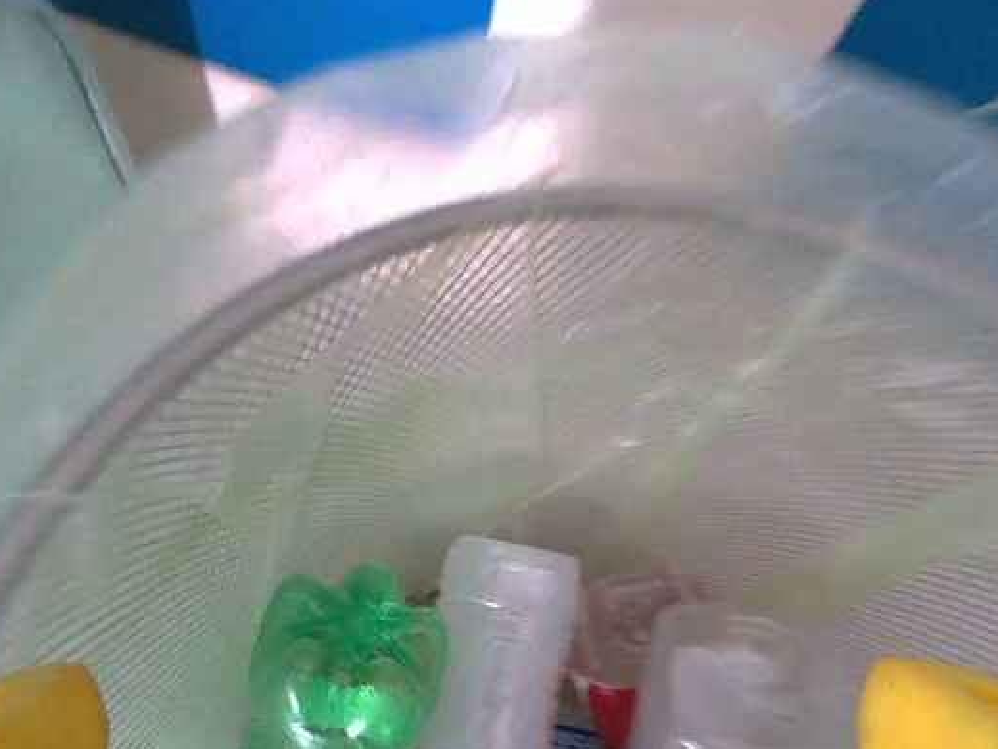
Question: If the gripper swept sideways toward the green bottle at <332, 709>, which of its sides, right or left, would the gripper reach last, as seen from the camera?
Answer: left

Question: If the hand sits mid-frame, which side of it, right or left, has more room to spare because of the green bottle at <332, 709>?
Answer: right

